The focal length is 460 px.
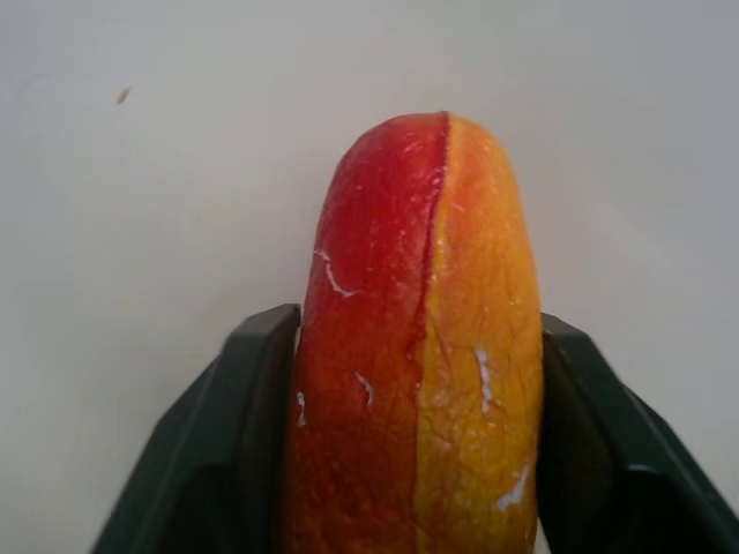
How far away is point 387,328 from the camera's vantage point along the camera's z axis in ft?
0.21

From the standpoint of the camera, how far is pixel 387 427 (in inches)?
2.38

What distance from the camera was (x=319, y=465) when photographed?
6.4 centimetres

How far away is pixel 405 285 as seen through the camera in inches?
2.56

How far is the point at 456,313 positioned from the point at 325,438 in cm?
2.5

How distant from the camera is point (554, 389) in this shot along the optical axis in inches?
2.73

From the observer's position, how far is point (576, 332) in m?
0.08

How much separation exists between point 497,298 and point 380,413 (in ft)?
0.08

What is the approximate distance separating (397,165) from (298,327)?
1.34 inches

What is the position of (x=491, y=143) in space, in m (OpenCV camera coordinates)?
(0.023, -0.023, 0.080)

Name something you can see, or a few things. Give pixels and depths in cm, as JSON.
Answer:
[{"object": "mango", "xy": [418, 346], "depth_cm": 6.2}]

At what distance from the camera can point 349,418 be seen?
2.47 inches

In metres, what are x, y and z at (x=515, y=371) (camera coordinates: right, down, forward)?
(0.022, 0.014, 0.065)

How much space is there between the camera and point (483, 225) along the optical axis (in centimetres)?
7.0

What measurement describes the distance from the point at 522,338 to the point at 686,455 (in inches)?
0.97
